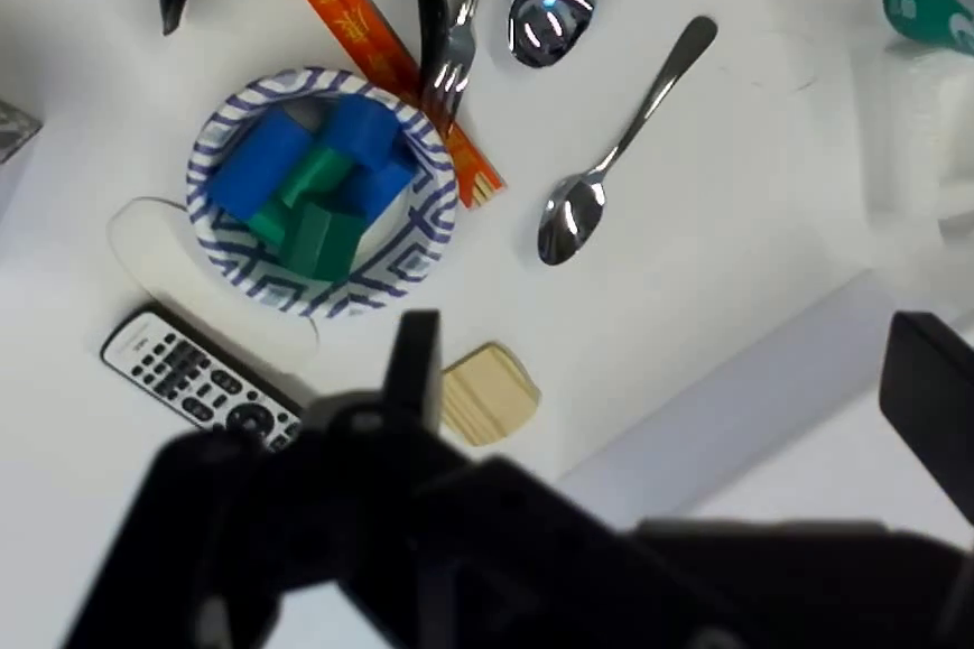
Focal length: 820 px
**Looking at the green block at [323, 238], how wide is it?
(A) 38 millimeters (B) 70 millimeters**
(A)

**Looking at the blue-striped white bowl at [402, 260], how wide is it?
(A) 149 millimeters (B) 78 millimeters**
(A)

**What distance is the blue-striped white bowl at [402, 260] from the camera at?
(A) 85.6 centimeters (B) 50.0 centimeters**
(B)

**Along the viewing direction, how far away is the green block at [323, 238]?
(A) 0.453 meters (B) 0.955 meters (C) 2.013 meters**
(A)

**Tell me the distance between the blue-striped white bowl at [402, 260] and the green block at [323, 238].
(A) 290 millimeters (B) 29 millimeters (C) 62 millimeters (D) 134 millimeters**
(C)

